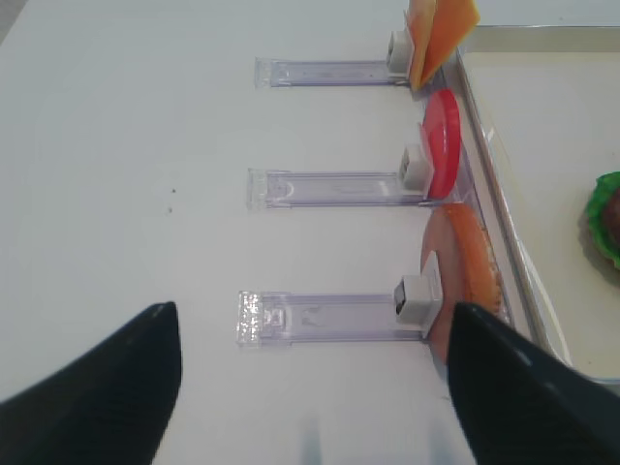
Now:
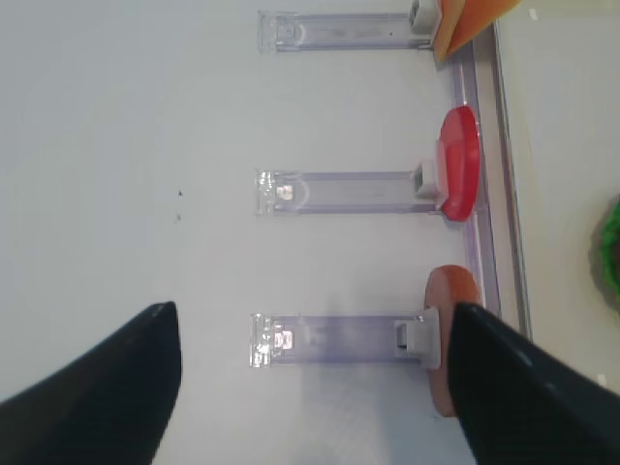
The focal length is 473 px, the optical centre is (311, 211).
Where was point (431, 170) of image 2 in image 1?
[416, 151]
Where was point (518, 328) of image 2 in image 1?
[521, 305]
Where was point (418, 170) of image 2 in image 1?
[404, 157]
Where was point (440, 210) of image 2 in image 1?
[427, 199]
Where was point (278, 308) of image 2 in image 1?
[265, 286]
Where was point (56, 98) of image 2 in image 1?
[65, 115]
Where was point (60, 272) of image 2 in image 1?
[40, 255]
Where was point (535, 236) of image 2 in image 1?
[523, 224]
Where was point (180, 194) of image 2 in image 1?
[174, 188]
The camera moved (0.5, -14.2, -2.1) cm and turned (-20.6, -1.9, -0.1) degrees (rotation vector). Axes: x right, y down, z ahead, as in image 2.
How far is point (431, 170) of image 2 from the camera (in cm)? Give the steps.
In image 1: (416, 151)
Lens distortion: small
Corrected for the turn = (416, 151) rotated by (20.6, 1.9, 0.1) degrees = (447, -40)
Disparity in y = -40 - 170 = -210 px
Pixels from centre = -40 - 211 = -251 px
Depth = (focal length · move down - pixels from centre · move ahead) / disparity = (473 · (-14.2) - (-251) · (-2.1)) / (-210) = (-6716.6 - 527.1) / (-210) = -7243.7 / (-210) = 34.5 cm
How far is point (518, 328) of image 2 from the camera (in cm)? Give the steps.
In image 1: (521, 305)
Lens distortion: small
Corrected for the turn = (521, 305) rotated by (20.6, 1.9, 0.1) degrees = (539, 134)
Disparity in y = 134 - 328 = -194 px
Pixels from centre = 134 - 211 = -77 px
Depth = (focal length · move down - pixels from centre · move ahead) / disparity = (473 · (-14.2) - (-77) · (-2.1)) / (-194) = (-6716.6 - 161.7) / (-194) = -6878.3 / (-194) = 35.5 cm
